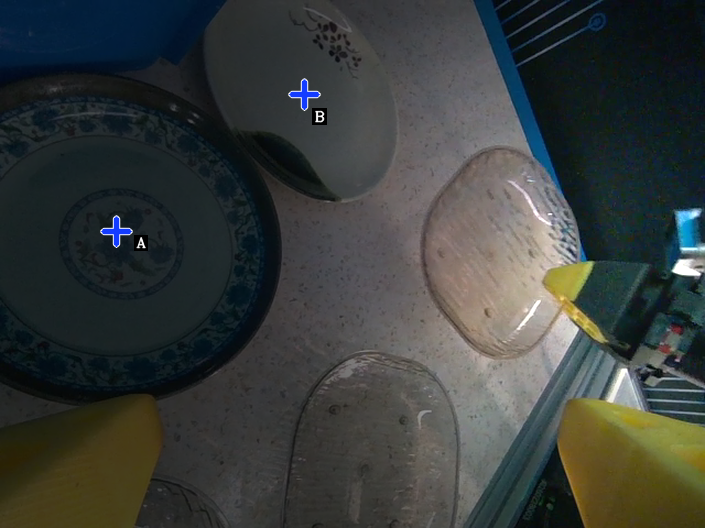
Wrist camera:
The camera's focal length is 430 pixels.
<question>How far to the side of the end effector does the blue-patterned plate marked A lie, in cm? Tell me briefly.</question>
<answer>Should be 11.5 centimeters left.</answer>
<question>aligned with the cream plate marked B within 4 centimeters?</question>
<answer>No.</answer>
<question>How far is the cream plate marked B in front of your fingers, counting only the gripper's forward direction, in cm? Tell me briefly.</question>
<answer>24.8 centimeters or so.</answer>
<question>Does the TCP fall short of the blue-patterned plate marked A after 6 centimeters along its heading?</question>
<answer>Yes.</answer>
